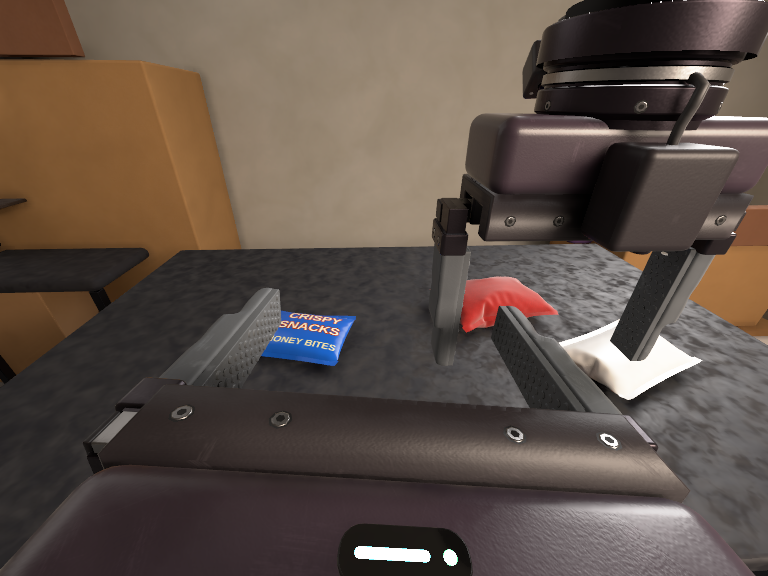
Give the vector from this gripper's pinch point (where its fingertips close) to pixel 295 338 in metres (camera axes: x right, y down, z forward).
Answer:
(-0.226, 0.114, 0.629)

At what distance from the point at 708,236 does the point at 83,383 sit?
103.6 centimetres

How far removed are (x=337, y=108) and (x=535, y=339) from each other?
1983mm

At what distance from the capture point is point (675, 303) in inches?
6.77

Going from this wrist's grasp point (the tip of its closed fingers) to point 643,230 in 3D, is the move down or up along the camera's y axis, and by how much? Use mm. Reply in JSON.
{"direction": "up", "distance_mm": 34}

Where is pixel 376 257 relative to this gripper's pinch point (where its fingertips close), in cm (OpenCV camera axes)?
(-3.4, -14.2, 116.1)

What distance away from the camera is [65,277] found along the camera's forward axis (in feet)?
4.372

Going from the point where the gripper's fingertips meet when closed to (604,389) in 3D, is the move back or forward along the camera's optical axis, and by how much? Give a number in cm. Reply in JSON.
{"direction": "forward", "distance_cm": 53.9}

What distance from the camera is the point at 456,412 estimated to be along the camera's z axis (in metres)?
0.073

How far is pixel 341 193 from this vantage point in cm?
202.0

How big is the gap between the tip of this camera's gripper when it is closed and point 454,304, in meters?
0.035

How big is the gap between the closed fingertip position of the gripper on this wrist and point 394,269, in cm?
106.6

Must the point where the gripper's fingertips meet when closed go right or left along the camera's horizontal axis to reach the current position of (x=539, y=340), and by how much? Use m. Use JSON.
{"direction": "right", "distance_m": 0.062}

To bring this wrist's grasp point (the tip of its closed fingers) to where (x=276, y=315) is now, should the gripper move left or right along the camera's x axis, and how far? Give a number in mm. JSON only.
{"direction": "left", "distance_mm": 56}

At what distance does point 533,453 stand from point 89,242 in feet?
7.141

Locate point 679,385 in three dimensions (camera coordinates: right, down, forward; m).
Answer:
(0.671, 0.221, 0.713)

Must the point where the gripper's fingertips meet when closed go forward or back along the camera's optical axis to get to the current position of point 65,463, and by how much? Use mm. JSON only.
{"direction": "forward", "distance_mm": 391}

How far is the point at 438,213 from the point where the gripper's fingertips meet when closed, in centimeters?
5.7

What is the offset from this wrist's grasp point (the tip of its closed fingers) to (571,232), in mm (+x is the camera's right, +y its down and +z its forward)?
(78, -37, -29)

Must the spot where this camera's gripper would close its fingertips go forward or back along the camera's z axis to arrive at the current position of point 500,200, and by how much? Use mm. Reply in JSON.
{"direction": "back", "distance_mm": 37}
